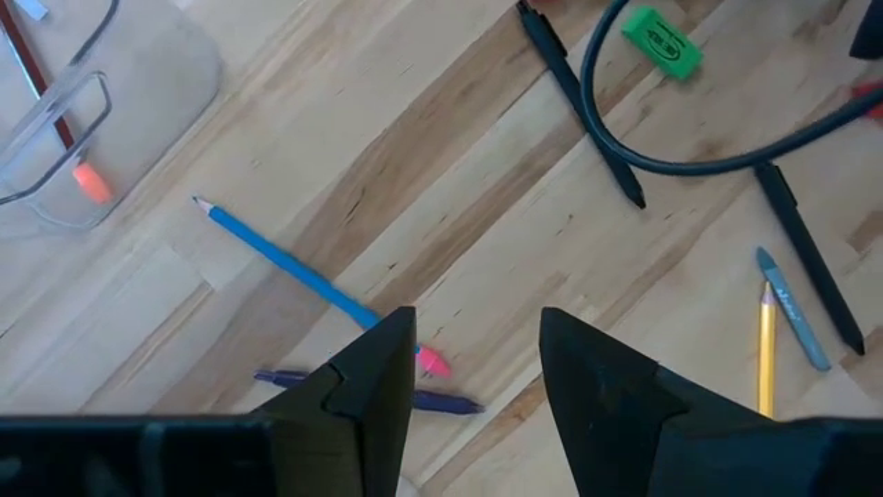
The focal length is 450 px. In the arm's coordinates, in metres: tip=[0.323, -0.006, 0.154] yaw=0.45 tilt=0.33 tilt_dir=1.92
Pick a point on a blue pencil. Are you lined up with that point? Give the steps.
Blue pencil: pixel (431, 359)
Going straight down, the gripper lands at: (453, 277)
Error right in the image ≈ -0.014 m
Error up in the image ≈ -0.051 m
Image right, in the arm's axes = (cos(yaw), sin(yaw)) = (cos(0.45), sin(0.45)) = (0.900, 0.435)
Image up, in the arm's axes = (-sin(yaw), cos(yaw)) = (-0.435, 0.900)
Move = error right * image right + error up * image up = -0.014 * (0.900, 0.435) + (-0.051) * (-0.435, 0.900) = (0.010, -0.052) m
Target = tip + move = (0.323, -0.006) + (0.010, -0.052) = (0.333, -0.058) m
Length of the move = sqrt(0.010^2 + (-0.052)^2) = 0.053 m
Lined up (within 0.02 m)? 0.053 >= 0.02, so no
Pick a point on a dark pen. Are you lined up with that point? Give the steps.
Dark pen: pixel (538, 26)
Going straight down, the gripper lands at: (453, 277)
Error right in the image ≈ 0.052 m
Error up in the image ≈ 0.152 m
Image right, in the arm's axes = (cos(yaw), sin(yaw)) = (cos(0.45), sin(0.45)) = (0.900, 0.435)
Image up, in the arm's axes = (-sin(yaw), cos(yaw)) = (-0.435, 0.900)
Move = error right * image right + error up * image up = 0.052 * (0.900, 0.435) + 0.152 * (-0.435, 0.900) = (-0.019, 0.159) m
Target = tip + move = (0.323, -0.006) + (-0.019, 0.159) = (0.304, 0.153) m
Length of the move = sqrt((-0.019)^2 + 0.159^2) = 0.160 m
Lined up (within 0.02 m)? 0.160 >= 0.02, so no
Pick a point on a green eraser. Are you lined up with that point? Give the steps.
Green eraser: pixel (667, 46)
Going straight down, the gripper lands at: (453, 277)
Error right in the image ≈ 0.133 m
Error up in the image ≈ 0.142 m
Image right, in the arm's axes = (cos(yaw), sin(yaw)) = (cos(0.45), sin(0.45)) = (0.900, 0.435)
Image up, in the arm's axes = (-sin(yaw), cos(yaw)) = (-0.435, 0.900)
Move = error right * image right + error up * image up = 0.133 * (0.900, 0.435) + 0.142 * (-0.435, 0.900) = (0.058, 0.186) m
Target = tip + move = (0.323, -0.006) + (0.058, 0.186) = (0.381, 0.180) m
Length of the move = sqrt(0.058^2 + 0.186^2) = 0.195 m
Lined up (within 0.02 m)? 0.195 >= 0.02, so no
